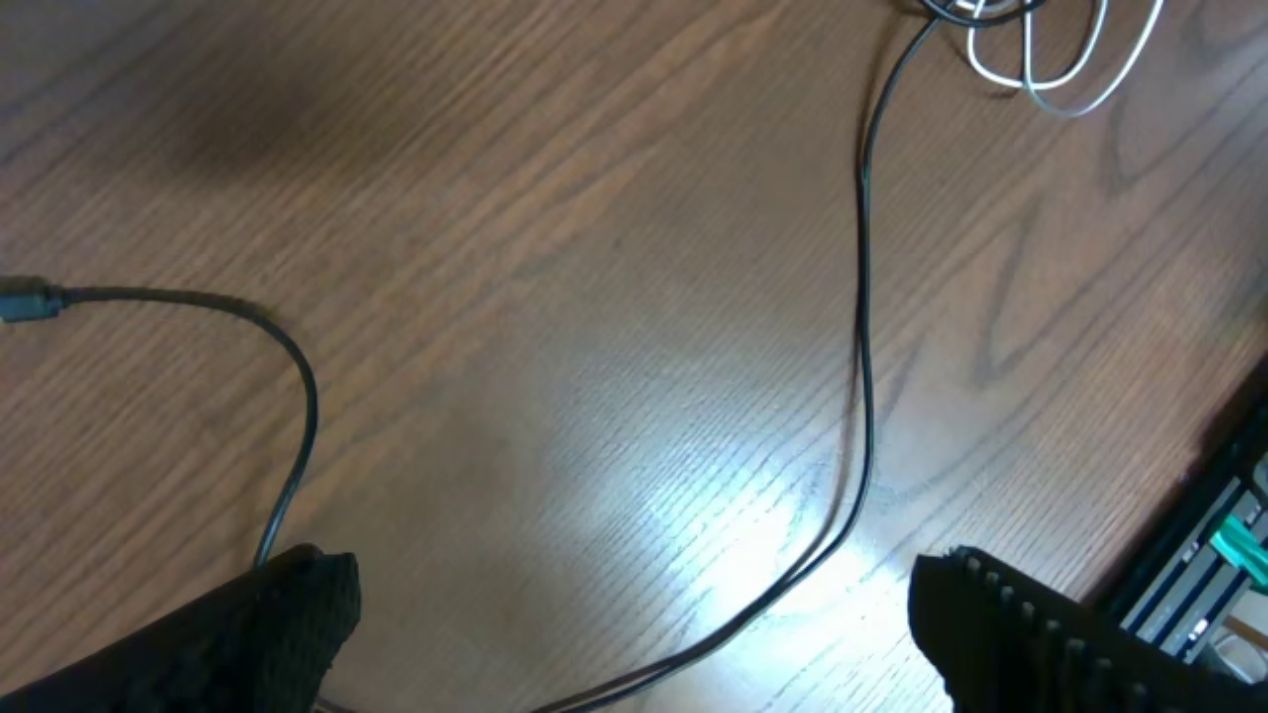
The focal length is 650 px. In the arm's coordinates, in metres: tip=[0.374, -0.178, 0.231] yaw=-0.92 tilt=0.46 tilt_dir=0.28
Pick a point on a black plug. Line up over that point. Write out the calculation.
Black plug: at (28, 296)
Going straight down, the gripper lands at: (554, 408)
Gap right in the picture ≈ -0.231 m
Gap up in the picture ≈ 0.053 m
Picture right, in the arm's axes = (cos(yaw), sin(yaw)) = (cos(-0.92), sin(-0.92)) = (0.606, -0.796)
Picture up, in the arm's axes = (-sin(yaw), cos(yaw)) = (0.796, 0.606)
Move = gap right × picture right + gap up × picture up = -0.231 × (0.606, -0.796) + 0.053 × (0.796, 0.606) = (-0.098, 0.216) m
Target = tip + move = (0.374, -0.178) + (-0.098, 0.216) = (0.276, 0.038) m
Distance to move = √((-0.098)² + 0.216²) = 0.237 m
Lined up before moving (within 0.02 m)? 0.237 ≥ 0.02, so no
